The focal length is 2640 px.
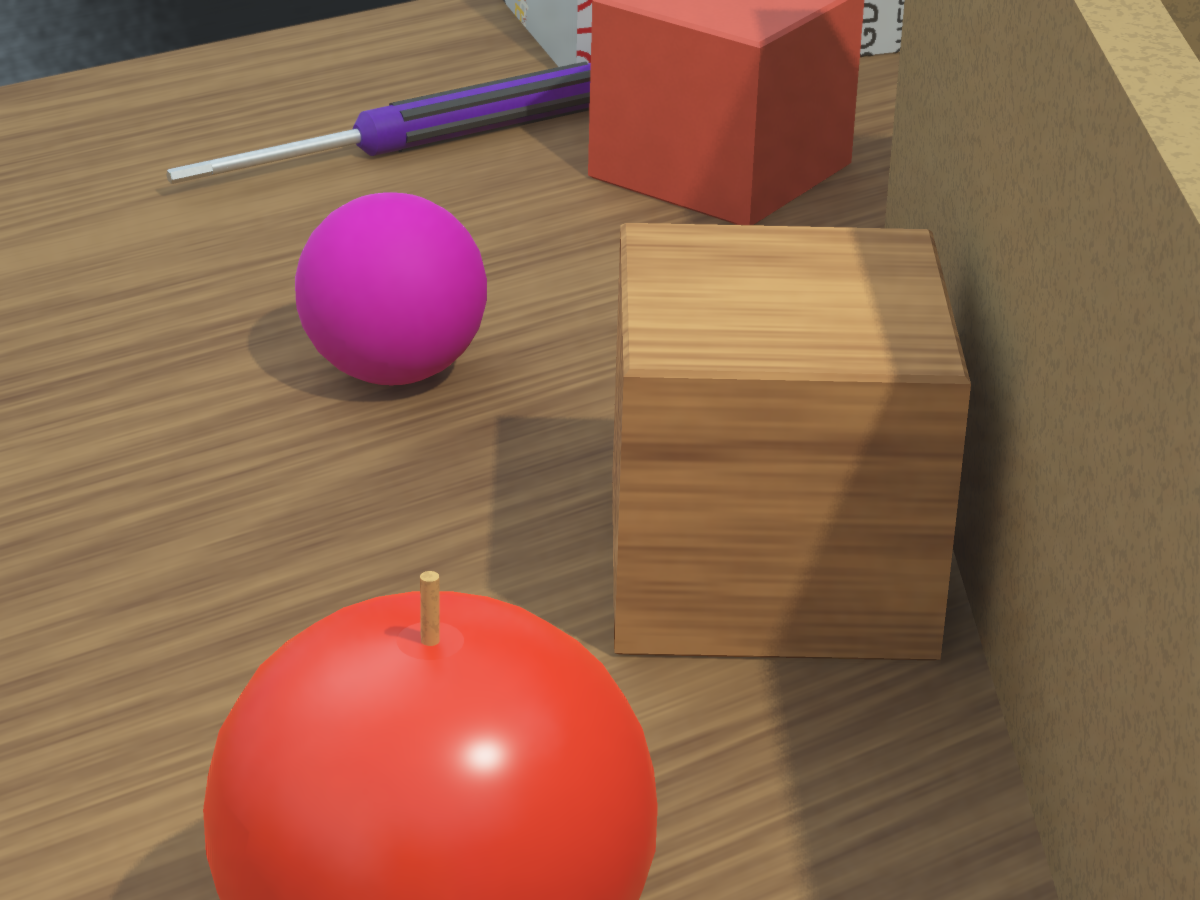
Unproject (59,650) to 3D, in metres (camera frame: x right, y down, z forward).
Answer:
(-0.091, 0.034, 0.443)

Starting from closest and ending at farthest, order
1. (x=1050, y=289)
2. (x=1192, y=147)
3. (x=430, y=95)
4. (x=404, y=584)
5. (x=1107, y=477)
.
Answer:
(x=1192, y=147)
(x=1107, y=477)
(x=1050, y=289)
(x=404, y=584)
(x=430, y=95)

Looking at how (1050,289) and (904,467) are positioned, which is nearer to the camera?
(1050,289)

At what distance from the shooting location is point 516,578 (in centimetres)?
46.5

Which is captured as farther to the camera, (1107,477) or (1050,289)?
(1050,289)

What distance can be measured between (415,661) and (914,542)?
0.118 metres

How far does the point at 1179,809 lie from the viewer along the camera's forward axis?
32.8 cm

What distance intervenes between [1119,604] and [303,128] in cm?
32.3

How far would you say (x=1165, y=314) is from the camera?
13.14 inches

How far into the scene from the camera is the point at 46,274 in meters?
0.562

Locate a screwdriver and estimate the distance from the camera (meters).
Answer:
(432, 119), 0.617 meters

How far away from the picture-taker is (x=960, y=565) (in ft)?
1.542

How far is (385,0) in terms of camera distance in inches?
94.99

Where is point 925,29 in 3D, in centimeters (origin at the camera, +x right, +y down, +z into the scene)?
(6.2, -8.0, 50.3)

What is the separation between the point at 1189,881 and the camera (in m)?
0.324

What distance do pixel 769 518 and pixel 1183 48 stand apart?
107 millimetres

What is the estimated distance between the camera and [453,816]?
0.332 metres

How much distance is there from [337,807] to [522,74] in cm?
35.8
